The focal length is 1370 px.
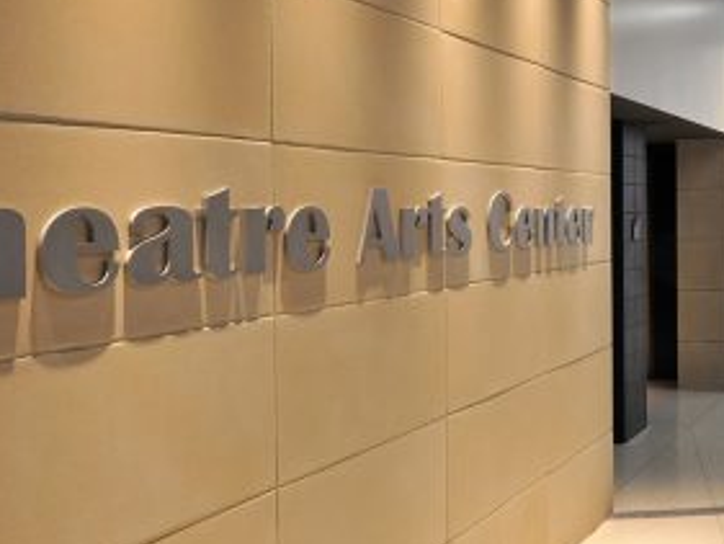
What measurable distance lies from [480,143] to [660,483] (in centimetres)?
416

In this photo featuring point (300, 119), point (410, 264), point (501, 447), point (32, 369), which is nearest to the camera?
point (32, 369)

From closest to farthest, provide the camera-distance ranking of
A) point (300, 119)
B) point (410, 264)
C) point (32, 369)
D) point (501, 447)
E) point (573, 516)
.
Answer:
point (32, 369) < point (300, 119) < point (410, 264) < point (501, 447) < point (573, 516)

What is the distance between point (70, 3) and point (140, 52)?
0.29 meters

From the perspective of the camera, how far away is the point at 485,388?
606 cm

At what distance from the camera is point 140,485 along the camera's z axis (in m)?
3.51

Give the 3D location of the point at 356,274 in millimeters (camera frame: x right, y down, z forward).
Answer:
(-10, 7, 4770)

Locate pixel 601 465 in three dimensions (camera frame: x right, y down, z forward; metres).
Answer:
(1.43, 1.15, 8.12)

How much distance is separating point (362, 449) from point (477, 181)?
161 centimetres

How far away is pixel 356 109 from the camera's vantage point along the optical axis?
4733 mm

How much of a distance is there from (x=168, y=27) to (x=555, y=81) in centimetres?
379

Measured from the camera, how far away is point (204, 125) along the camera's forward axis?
3781mm

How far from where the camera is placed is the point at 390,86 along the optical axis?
197 inches

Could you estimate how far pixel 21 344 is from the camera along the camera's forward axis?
308 centimetres

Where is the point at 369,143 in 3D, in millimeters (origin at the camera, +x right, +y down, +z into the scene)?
(33, -451, 4848)

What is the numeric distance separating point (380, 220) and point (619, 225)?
19.5ft

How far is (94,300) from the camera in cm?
334

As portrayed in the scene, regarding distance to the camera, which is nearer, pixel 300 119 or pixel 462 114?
pixel 300 119

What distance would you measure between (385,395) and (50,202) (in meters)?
2.06

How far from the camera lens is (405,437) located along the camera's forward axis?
5183 millimetres

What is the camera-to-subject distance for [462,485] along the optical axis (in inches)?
228

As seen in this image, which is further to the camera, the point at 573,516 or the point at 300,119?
the point at 573,516

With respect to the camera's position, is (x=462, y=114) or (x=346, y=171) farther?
(x=462, y=114)
